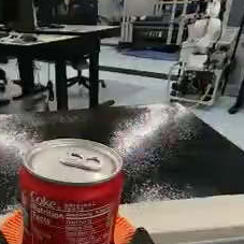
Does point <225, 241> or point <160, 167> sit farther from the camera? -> Point <160, 167>.
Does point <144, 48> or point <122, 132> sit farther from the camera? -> Point <144, 48>.
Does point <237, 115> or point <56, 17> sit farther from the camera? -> Point <237, 115>.
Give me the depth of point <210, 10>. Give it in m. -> Approx. 2.61 m.
